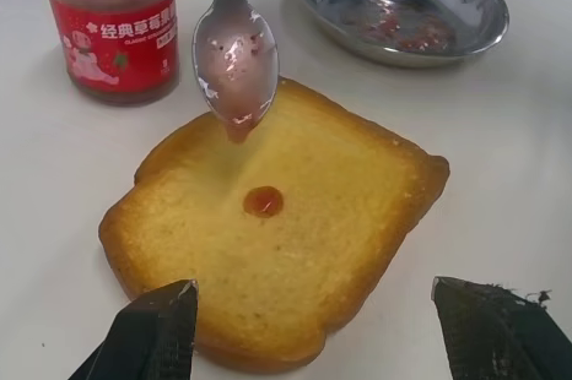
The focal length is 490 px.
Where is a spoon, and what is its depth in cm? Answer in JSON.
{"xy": [235, 59], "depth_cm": 15.7}
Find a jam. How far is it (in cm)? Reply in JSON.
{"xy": [111, 22], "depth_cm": 20.7}
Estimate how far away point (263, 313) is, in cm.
17.1
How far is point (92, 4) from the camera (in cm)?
20.0
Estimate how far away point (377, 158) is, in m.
0.218
